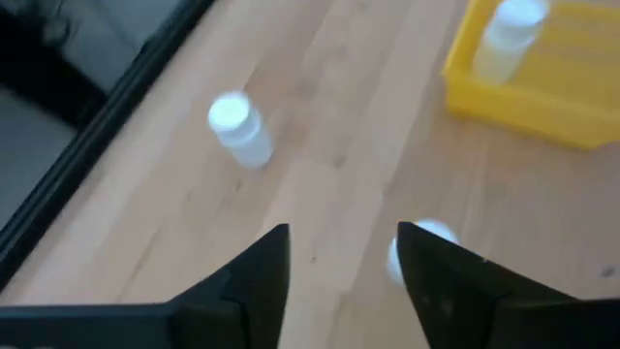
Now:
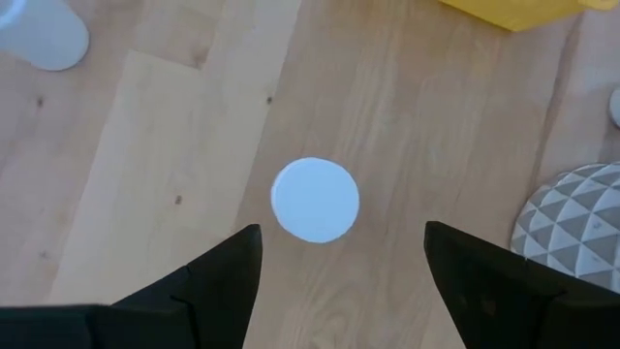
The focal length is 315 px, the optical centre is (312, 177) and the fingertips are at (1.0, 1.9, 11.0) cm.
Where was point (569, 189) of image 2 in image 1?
out of view
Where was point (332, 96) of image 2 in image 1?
[433, 190]
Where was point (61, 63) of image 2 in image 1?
[256, 164]
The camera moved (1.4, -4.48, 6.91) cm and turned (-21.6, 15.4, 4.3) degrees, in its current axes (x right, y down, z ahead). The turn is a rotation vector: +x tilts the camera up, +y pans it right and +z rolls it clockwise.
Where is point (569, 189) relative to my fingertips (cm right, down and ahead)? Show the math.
In image 1: out of view, so can't triangulate
Depth ≈ 18.3 cm
Right of the camera ≈ 15.1 cm
Down from the camera ≈ 0.7 cm
Offset = (right, down, depth) - fingertips = (15.1, 0.7, 18.3) - (1.0, 1.9, 11.0) = (14.1, -1.2, 7.3) cm
Is that point where the fingertips would close? no
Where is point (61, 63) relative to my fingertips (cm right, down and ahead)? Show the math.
In image 1: (256, 164)
Lens distortion: small
Without the rotation = (256, 164) rotated by (21.6, -15.4, -4.3) degrees = (144, 38)
Parallax in x = 144 - 61 = 83 px
Pixels from centre = 144 - 312 = -168 px
Depth = (focal length * move right - pixels from centre * move ahead) / parallax = (315 * 1.4 - (-168) * 6.91) / 83 = (441 - (-1160.88)) / 83 = 1601.88 / 83 = 19.3 cm
Right of the camera ≈ -15.6 cm
Down from the camera ≈ -7.1 cm
Offset = (right, down, depth) - fingertips = (-15.6, -7.1, 19.3) - (1.0, 1.9, 11.0) = (-16.6, -9.0, 8.3) cm
Is that point where the fingertips would close? no
